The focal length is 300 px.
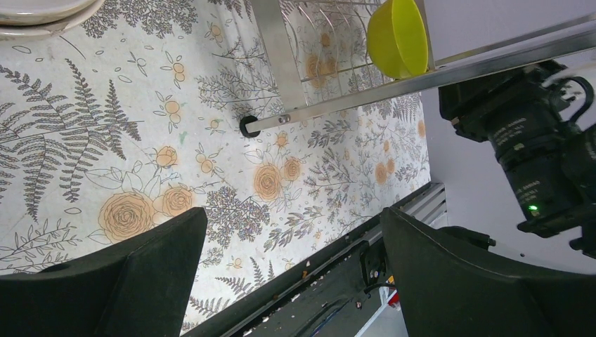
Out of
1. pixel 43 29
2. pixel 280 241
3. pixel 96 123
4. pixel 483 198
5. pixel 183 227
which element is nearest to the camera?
pixel 183 227

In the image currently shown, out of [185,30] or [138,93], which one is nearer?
[138,93]

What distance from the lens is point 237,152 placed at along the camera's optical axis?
311mm

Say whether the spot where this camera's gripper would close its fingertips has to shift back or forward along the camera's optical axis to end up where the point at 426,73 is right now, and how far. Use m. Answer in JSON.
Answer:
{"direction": "forward", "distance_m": 0.044}

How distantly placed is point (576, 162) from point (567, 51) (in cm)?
11.6

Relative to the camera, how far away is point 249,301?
31.9 cm

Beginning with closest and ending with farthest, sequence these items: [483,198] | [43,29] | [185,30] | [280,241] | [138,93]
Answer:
[43,29]
[138,93]
[185,30]
[280,241]
[483,198]

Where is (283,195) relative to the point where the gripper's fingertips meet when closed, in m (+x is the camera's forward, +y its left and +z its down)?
(0.208, 0.016, 0.009)

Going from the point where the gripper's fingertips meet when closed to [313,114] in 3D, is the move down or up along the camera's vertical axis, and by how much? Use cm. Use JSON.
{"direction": "up", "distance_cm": 6.8}

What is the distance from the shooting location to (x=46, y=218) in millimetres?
198

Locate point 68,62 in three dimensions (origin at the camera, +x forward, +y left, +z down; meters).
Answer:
(0.209, 0.162, -0.076)

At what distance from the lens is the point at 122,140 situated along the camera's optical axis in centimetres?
23.3

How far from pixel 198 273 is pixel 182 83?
6.80 inches

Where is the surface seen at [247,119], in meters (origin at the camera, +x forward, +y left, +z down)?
(0.319, 0.054, -0.056)

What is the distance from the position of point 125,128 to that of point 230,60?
128mm

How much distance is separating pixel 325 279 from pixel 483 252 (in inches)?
13.43

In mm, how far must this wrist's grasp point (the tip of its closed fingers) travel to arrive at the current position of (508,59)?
144

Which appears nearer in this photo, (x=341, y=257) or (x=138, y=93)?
(x=138, y=93)

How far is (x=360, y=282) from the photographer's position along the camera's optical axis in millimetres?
467

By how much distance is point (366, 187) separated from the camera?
494mm

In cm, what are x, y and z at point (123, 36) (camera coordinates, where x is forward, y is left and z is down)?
(23.6, 13.9, -10.7)

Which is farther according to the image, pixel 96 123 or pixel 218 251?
pixel 218 251

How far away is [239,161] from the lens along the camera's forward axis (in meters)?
0.313

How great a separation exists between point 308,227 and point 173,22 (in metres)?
0.268

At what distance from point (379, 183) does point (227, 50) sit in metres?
0.335

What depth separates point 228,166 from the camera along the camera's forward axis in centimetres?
30.3

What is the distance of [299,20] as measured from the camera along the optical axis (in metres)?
0.389
